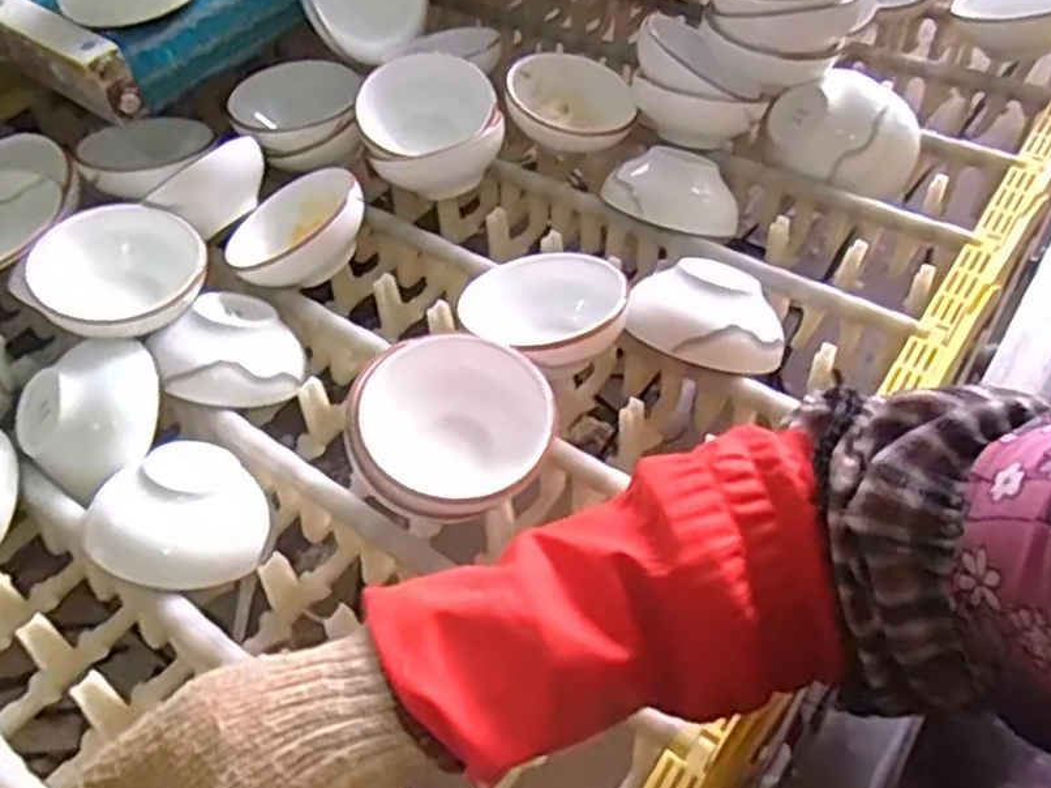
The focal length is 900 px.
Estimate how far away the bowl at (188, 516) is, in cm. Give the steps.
Edge pixels: (84, 516), (270, 516)
True size ≈ 10.9 cm
Size in the image = 270 - 84 = 186 px
Depth = focal length × true size / size in the image = 900 × 10.9 / 186 = 52.7 cm
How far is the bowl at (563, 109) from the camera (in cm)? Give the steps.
Edge pixels: (505, 106), (637, 106)
True size ≈ 11.1 cm
Size in the image = 637 - 505 = 132 px
Depth = focal length × true size / size in the image = 900 × 11.1 / 132 = 75.7 cm
